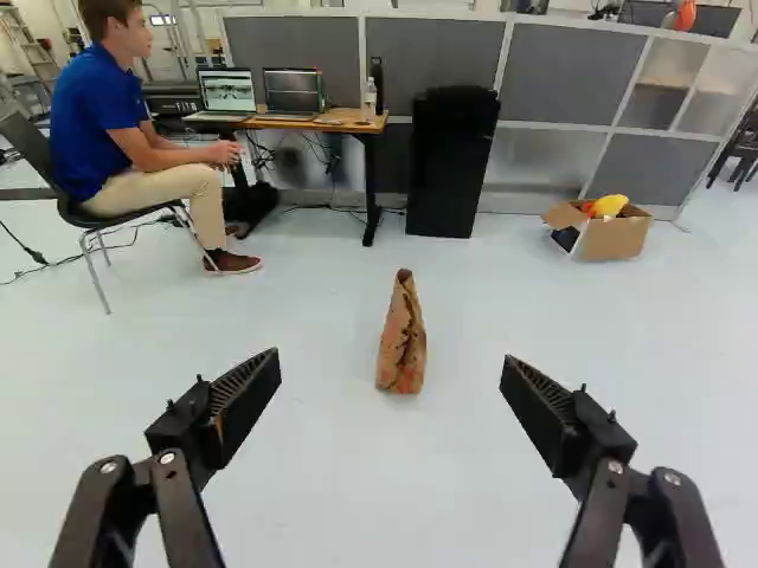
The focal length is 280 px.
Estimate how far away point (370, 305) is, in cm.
142.7
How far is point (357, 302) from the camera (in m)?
1.439
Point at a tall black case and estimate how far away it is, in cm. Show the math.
Location: (453, 166)
Edges: (410, 157), (486, 164)
Apparent size = sqrt((486 - 410)**2 + (164 - 157)**2) = 76 px
Actual size ~ 43.4 cm
Distance = focal length * actual size / apparent size = 280 * 43.4 / 76 = 159.9 cm
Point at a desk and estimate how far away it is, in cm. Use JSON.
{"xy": [345, 122], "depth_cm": 140.5}
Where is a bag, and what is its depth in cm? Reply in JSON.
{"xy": [403, 337], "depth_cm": 91.9}
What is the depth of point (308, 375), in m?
1.118
